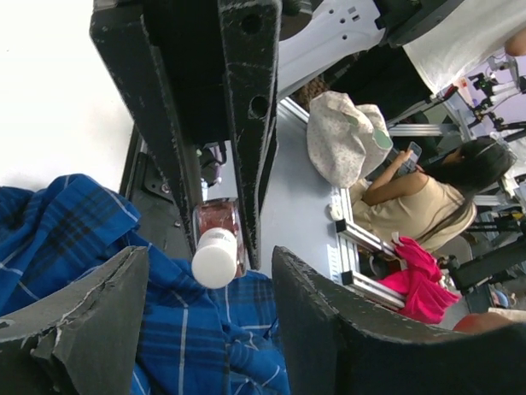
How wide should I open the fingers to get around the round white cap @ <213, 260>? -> 15 mm
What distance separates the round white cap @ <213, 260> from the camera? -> 128 mm
